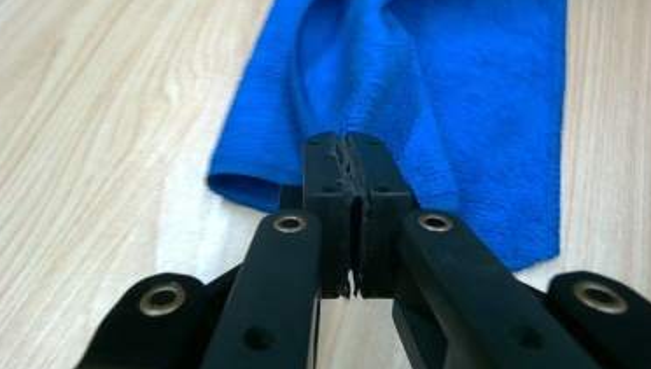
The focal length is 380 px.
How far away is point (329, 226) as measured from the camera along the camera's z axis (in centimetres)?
8.5

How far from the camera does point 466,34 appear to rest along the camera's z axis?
6.80 inches

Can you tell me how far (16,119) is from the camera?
168mm

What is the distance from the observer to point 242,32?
0.601 ft

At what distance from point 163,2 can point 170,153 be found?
0.096m

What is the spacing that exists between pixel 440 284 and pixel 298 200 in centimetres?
4.4

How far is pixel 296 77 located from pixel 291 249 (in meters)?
0.105

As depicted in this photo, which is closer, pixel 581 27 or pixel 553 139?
pixel 553 139

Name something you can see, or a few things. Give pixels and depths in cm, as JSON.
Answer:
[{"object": "blue cloth", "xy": [443, 70], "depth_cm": 16.5}]

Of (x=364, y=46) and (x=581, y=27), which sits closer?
(x=364, y=46)

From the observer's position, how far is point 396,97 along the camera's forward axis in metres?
0.142

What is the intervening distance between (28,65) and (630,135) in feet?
0.891

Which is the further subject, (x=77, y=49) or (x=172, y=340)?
(x=77, y=49)

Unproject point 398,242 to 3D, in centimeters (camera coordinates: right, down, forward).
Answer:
(1.6, 1.3, 8.5)

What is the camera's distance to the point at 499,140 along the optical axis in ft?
0.486

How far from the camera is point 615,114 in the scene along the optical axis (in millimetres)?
152

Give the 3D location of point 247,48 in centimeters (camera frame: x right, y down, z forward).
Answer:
(-3.7, -6.5, 17.8)

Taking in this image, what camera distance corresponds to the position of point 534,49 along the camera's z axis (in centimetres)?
16.7
